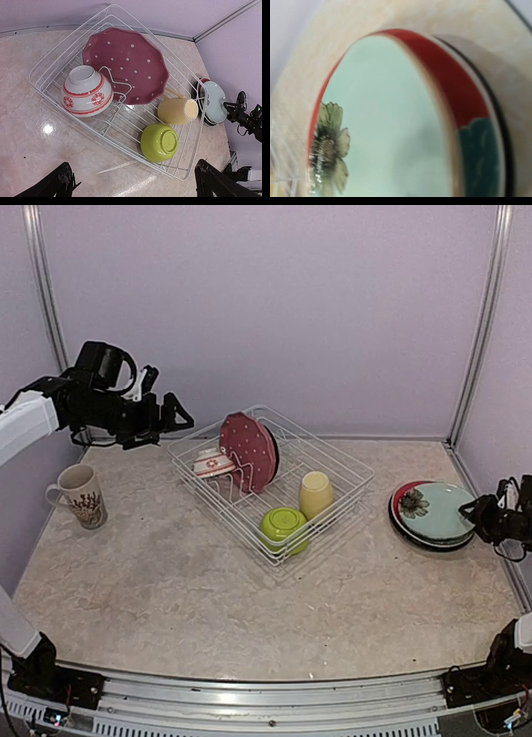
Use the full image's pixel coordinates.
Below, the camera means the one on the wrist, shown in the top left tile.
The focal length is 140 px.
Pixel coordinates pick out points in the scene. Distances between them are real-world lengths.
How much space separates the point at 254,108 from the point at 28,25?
1.02 metres

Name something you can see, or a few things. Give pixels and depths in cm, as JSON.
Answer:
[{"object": "small red-white bowl", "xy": [86, 91], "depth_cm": 24.1}, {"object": "pale yellow cup", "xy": [176, 110], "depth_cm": 36.2}, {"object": "upturned lime bowl", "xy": [159, 142], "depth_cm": 33.7}, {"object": "pink-dotted plate", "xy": [131, 61], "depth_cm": 29.0}, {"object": "dish rack", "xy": [123, 125], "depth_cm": 38.3}]

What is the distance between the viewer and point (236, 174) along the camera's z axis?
0.49 m

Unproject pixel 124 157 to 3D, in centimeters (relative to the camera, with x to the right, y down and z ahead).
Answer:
(-1.9, 15.3, 35.7)

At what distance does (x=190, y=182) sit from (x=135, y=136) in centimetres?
30.4

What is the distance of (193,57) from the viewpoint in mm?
676

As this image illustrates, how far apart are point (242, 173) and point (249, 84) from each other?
0.44 m

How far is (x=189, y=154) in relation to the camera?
47.8 centimetres

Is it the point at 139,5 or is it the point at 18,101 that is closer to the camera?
the point at 18,101

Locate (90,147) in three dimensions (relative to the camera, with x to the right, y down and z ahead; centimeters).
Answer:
(-9.7, 11.5, 32.4)

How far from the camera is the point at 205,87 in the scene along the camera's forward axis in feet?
1.43

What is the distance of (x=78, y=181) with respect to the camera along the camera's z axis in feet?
0.93

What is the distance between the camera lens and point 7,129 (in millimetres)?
236

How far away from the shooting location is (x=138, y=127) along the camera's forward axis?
40.4 centimetres

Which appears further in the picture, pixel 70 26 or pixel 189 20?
pixel 189 20

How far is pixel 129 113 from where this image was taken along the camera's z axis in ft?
1.32

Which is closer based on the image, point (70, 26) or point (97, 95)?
point (97, 95)

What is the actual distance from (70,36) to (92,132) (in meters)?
0.28
